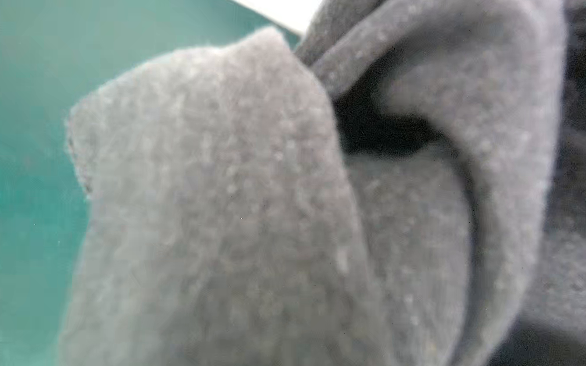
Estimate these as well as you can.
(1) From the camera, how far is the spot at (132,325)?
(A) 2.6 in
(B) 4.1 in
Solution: A
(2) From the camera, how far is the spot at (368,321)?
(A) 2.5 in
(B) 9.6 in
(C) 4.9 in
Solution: A
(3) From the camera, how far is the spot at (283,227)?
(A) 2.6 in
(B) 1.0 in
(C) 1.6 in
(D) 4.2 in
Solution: A
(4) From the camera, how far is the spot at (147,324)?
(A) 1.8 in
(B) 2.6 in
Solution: B
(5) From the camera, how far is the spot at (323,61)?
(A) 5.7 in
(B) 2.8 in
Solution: B
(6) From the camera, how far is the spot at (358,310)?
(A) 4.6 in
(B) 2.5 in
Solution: B
